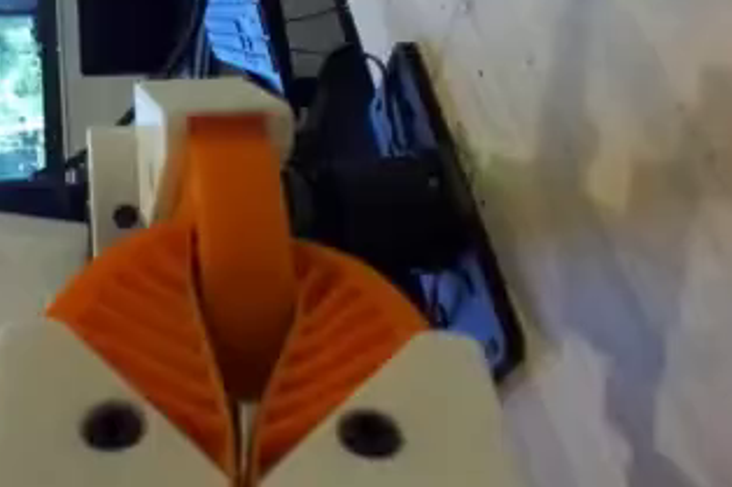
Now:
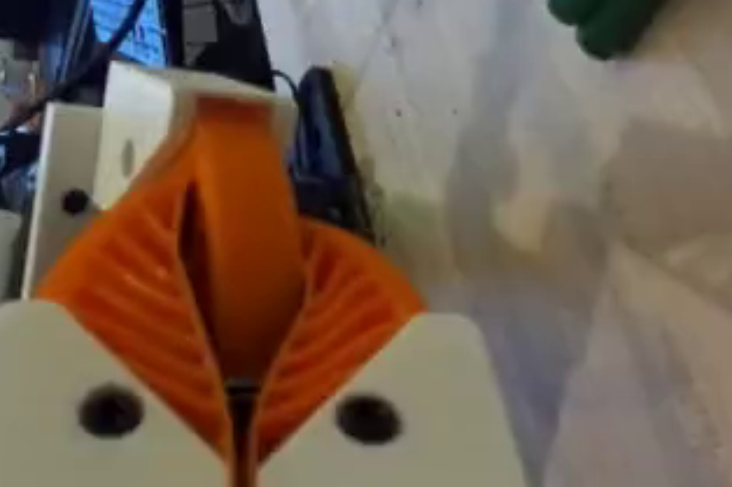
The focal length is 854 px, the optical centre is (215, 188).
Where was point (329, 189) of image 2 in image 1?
[426, 160]
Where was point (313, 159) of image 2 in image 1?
[409, 132]
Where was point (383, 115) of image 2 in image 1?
[469, 79]
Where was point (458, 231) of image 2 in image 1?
[550, 183]
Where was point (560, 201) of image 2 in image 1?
[640, 134]
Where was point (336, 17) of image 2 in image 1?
out of view
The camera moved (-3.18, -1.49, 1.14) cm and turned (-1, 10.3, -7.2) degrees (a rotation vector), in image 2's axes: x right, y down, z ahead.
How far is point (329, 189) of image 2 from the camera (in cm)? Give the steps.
In image 1: (426, 160)
Lens distortion: small
Corrected for the turn = (426, 160) rotated by (1, -10.3, 7.2) degrees = (272, 163)
Shift in x = 272 − 329 = -57 px
Pixels from centre = 272 − 215 = 57 px
Depth = (focal length × move right − pixels from centre × move ahead) ÷ shift = (854 × (-3.18) − 57 × 1.14) ÷ (-57) = (-2715.72 − 64.98) ÷ (-57) = -2780.7 ÷ (-57) = 48.8 cm
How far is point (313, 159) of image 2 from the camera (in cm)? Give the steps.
In image 1: (409, 132)
Lens distortion: small
Corrected for the turn = (409, 132) rotated by (1, -10.3, 7.2) degrees = (259, 133)
Shift in x = 259 − 313 = -54 px
Pixels from centre = 259 − 215 = 44 px
Depth = (focal length × move right − pixels from centre × move ahead) ÷ shift = (854 × (-3.18) − 44 × 1.14) ÷ (-54) = (-2715.72 − 50.16) ÷ (-54) = -2765.88 ÷ (-54) = 51.2 cm
